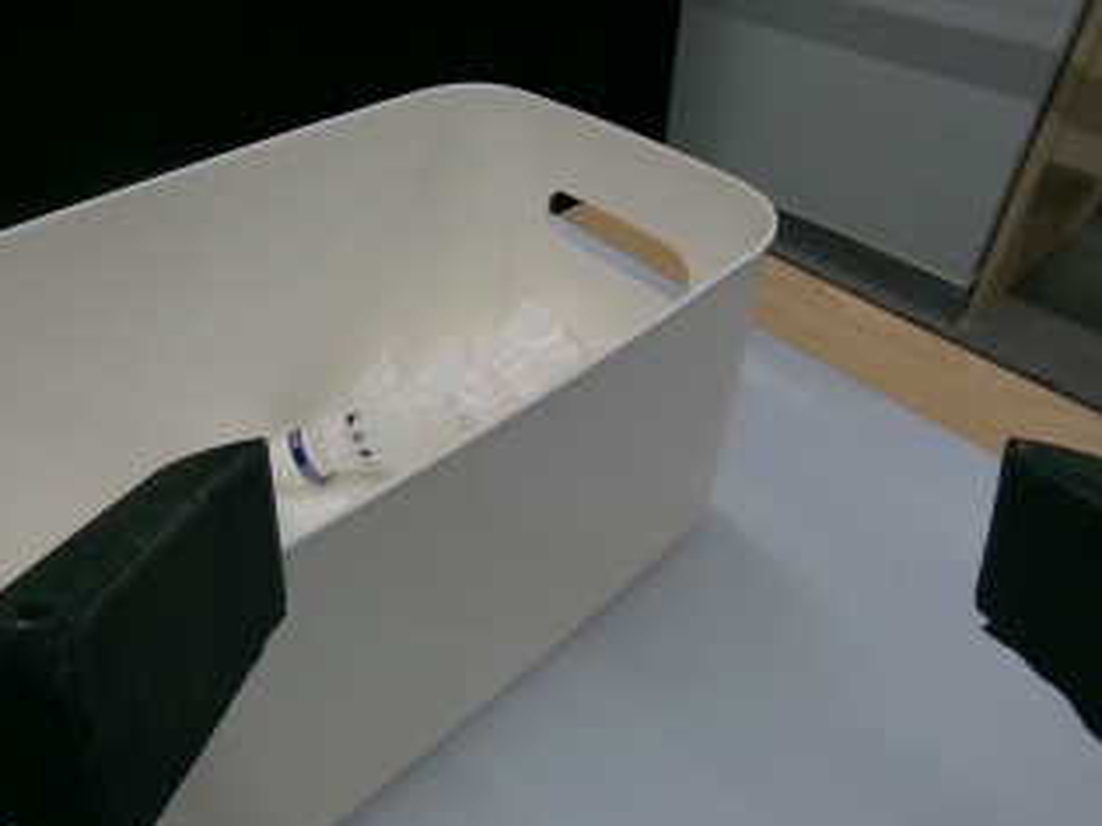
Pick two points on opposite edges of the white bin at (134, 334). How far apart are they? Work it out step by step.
True size ≈ 22.6 cm
Opposite edges: (225, 155), (430, 747)
Size in the image = √((430 − 225)² + (747 − 155)²) = 626 px
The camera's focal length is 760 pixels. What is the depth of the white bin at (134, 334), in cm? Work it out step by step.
Distance from the camera = focal length × true size ÷ size in the image = 760 × 22.6 ÷ 626 = 27.4 cm
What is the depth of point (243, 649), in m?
0.083
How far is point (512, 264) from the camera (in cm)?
37.8
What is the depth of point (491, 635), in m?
0.246
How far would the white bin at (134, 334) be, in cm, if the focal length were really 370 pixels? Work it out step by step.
Distance from the camera = focal length × true size ÷ size in the image = 370 × 22.6 ÷ 626 = 13.4 cm
